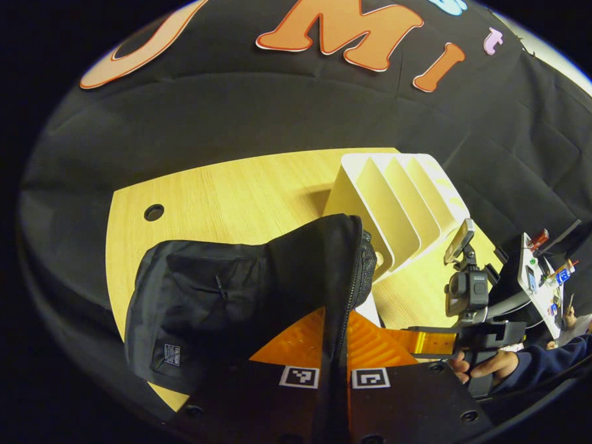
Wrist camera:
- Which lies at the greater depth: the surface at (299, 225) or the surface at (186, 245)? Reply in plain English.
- That would be the surface at (299, 225).
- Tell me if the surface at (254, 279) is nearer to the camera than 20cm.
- no
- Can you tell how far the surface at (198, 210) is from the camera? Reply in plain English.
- It's 48.0cm away.
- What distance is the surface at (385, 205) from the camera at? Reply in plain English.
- That's 40.4cm.
